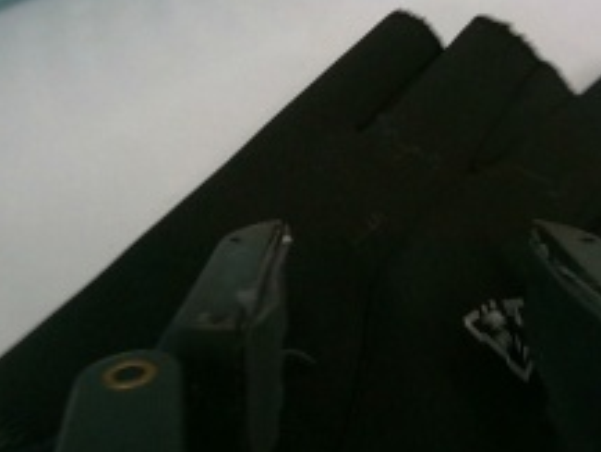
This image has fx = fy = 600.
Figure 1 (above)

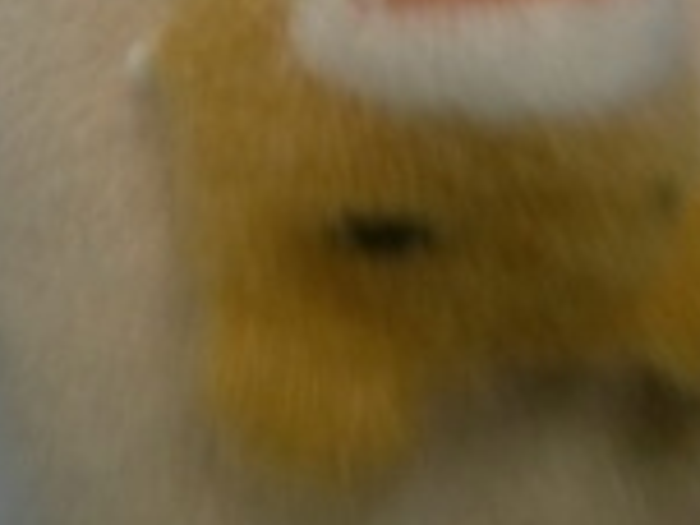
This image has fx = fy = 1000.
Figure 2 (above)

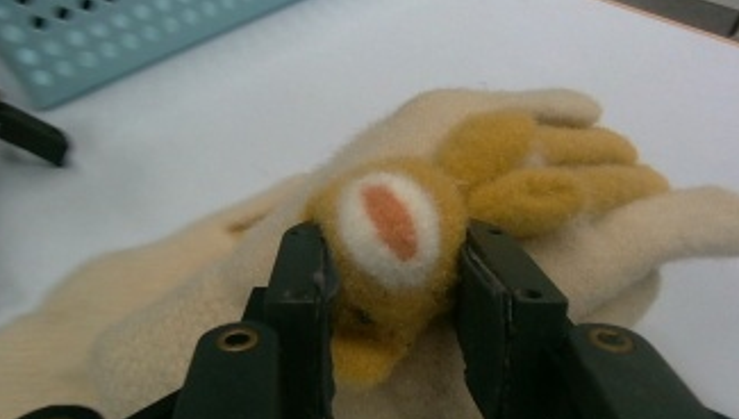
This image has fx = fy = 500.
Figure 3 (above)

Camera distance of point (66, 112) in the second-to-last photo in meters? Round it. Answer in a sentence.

The photo places point (66, 112) in the second-to-last photo at a depth of 0.10 m.

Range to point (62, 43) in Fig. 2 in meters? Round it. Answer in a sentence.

Looking through the camera, point (62, 43) in Fig. 2 is about 0.10 m away.

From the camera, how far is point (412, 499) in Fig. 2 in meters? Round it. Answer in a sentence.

The depth of point (412, 499) in Fig. 2 is 0.09 m.

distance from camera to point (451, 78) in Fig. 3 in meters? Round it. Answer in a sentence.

Looking through the camera, point (451, 78) in Fig. 3 is about 0.32 m away.

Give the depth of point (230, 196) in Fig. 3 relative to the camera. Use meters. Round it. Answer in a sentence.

Point (230, 196) in Fig. 3 lies at roughly 0.26 m from the camera.

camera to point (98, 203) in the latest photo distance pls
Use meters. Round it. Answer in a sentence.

The distance between the lens and point (98, 203) in the latest photo is 0.27 m.

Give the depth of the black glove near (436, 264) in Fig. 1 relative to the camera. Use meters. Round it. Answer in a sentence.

The black glove near (436, 264) in Fig. 1 sits 0.12 m from the camera.

